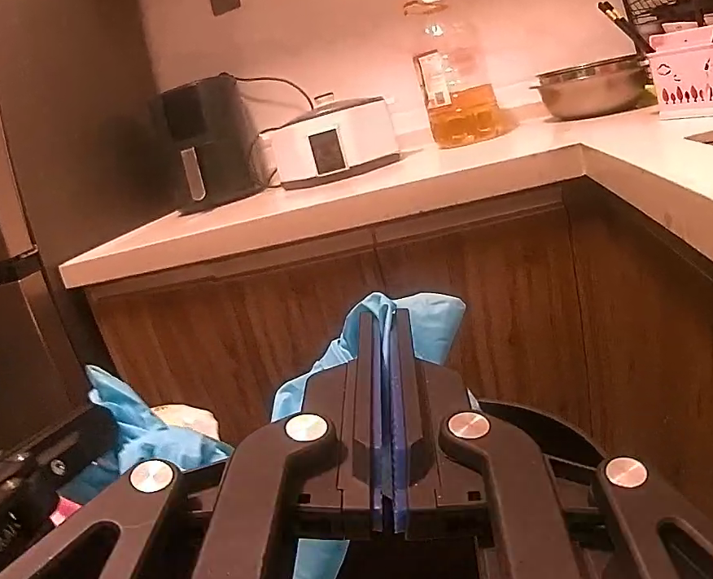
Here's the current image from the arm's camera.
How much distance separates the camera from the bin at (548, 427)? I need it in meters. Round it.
Approximately 0.28 m.
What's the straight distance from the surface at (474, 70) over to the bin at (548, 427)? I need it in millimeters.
Approximately 909 mm.
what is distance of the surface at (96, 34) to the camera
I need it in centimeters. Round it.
Approximately 106 cm.
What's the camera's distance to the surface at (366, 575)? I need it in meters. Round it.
Approximately 0.34 m.
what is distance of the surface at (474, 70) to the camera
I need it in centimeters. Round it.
Approximately 99 cm.
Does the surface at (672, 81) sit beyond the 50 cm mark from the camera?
Yes.
